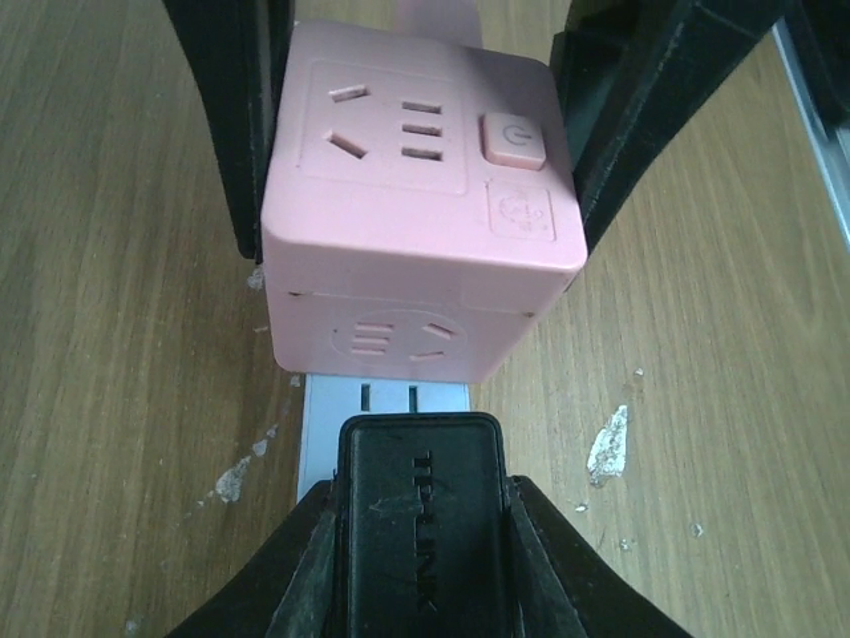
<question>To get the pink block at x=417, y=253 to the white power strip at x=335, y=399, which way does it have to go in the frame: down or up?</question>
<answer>down</answer>
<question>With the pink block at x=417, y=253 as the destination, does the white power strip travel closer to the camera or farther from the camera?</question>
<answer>closer</answer>
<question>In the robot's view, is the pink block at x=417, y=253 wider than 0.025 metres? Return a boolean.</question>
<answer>true</answer>
